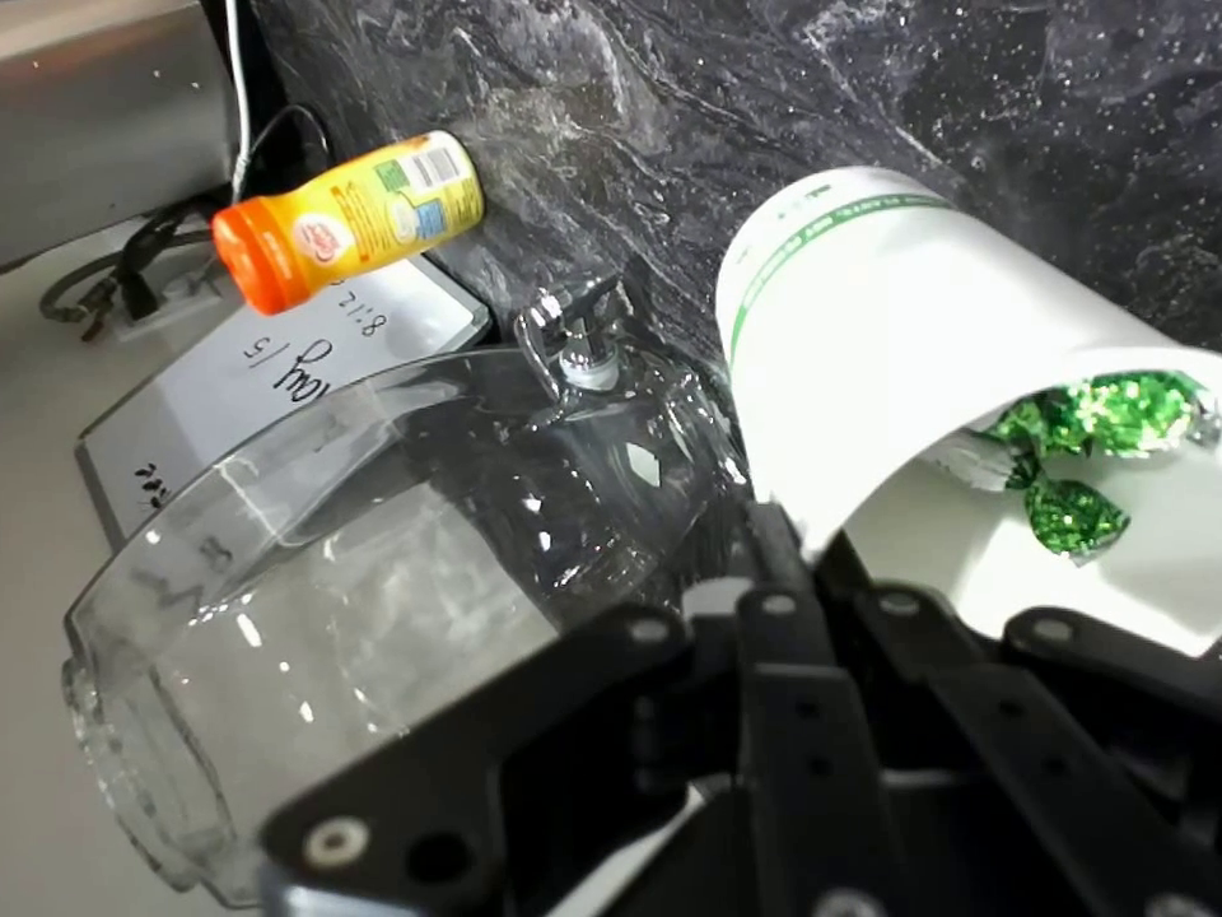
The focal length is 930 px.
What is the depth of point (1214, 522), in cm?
16.5
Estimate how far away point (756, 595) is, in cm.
13.0
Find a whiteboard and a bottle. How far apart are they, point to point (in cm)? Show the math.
Whiteboard: at (396, 316), depth ≈ 79.4 cm
Bottle: at (385, 205), depth ≈ 62.2 cm
Difference across the image ≈ 5.7 cm
Depth difference = 79.4 - 62.2 = 17.2 cm
Straight-line distance = sqrt(difference across the image^2 + depth difference^2) = sqrt(5.7^2 + 17.2^2) = 18.1 cm
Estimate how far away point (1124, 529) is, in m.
0.18
